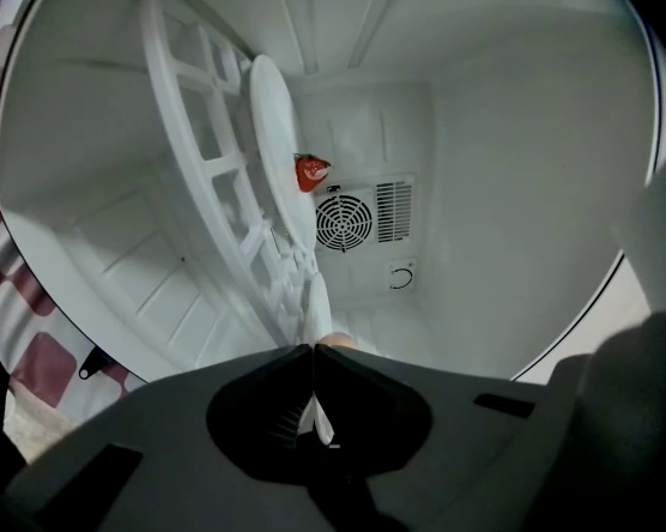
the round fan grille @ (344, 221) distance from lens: 23.0 centimetres
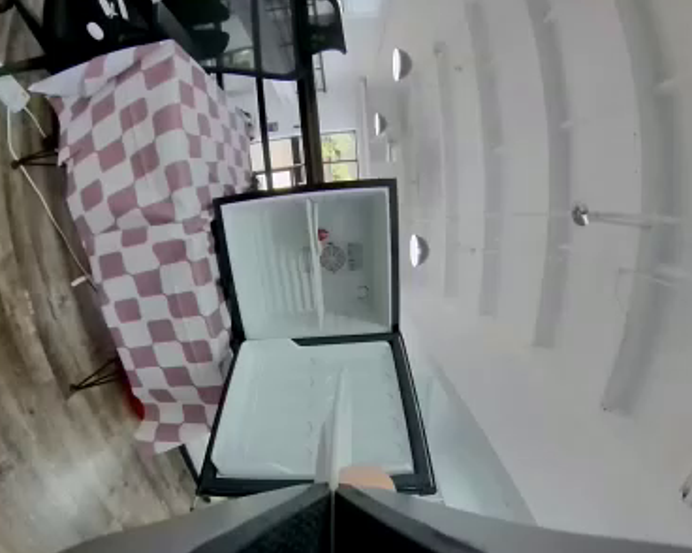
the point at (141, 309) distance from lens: 64.4 centimetres
